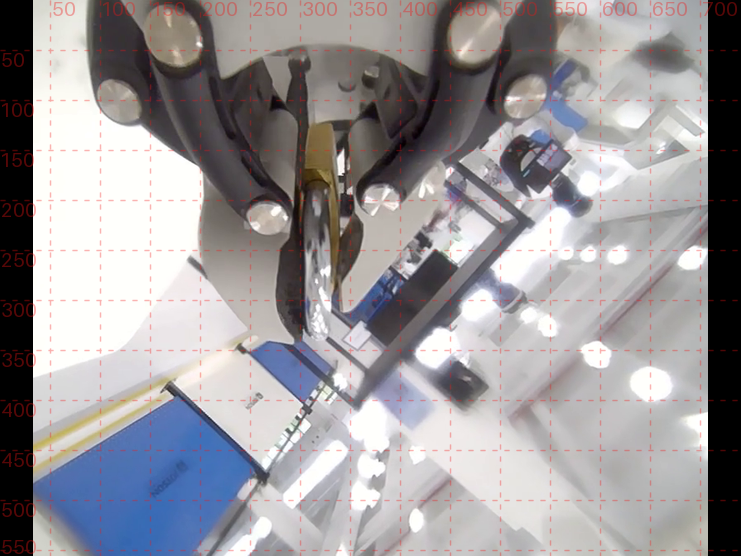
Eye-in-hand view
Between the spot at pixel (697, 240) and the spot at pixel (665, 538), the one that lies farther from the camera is the spot at pixel (697, 240).
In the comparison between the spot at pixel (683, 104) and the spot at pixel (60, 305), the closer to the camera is the spot at pixel (60, 305).
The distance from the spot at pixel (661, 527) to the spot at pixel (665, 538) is 0.70 m.
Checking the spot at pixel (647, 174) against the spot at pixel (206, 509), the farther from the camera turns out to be the spot at pixel (647, 174).
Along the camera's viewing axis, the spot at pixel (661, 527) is 3.14 m out.
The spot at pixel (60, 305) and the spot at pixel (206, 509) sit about 2.59 m from each other.
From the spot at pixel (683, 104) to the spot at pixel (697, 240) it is 1.87 m.
